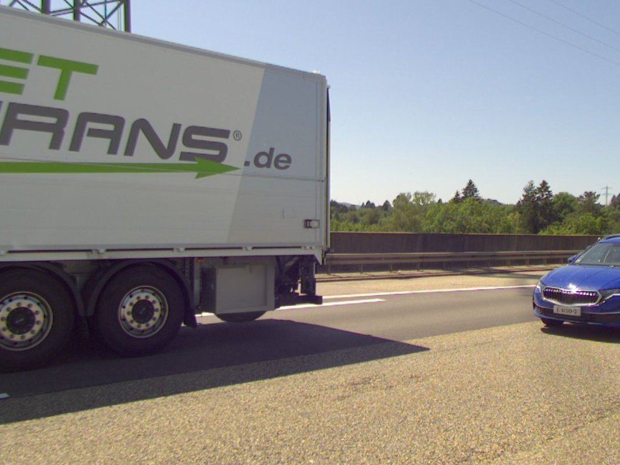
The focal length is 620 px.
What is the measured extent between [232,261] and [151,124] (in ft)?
7.32

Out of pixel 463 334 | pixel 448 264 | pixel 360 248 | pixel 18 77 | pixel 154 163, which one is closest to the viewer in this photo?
pixel 18 77

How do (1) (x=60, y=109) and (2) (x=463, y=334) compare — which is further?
(2) (x=463, y=334)

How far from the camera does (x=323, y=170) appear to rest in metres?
8.94

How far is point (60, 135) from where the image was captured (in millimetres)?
6835

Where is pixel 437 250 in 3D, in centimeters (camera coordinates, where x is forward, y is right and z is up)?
(2334, 489, -65)

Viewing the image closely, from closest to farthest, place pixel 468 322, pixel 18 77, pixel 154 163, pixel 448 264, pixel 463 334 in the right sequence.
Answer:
pixel 18 77 → pixel 154 163 → pixel 463 334 → pixel 468 322 → pixel 448 264

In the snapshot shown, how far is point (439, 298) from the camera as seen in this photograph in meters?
13.8

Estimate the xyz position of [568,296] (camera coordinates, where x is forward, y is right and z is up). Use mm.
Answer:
(8844, 3803, -907)

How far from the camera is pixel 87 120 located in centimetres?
701

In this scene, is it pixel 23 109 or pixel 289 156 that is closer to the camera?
pixel 23 109

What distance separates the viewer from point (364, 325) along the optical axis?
9913 millimetres

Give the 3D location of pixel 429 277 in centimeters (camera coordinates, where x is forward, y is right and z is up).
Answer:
(2002, 392, -143)

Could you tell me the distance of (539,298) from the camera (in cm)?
940

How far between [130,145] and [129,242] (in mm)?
1071

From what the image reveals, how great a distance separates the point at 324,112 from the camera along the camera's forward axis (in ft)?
29.4

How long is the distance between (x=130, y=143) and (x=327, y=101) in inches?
118

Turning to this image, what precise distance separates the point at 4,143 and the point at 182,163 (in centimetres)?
192

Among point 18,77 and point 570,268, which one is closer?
point 18,77

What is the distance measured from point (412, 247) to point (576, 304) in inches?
543

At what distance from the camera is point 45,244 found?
22.2 ft

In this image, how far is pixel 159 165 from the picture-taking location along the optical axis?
748 cm

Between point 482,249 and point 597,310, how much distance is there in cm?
1670
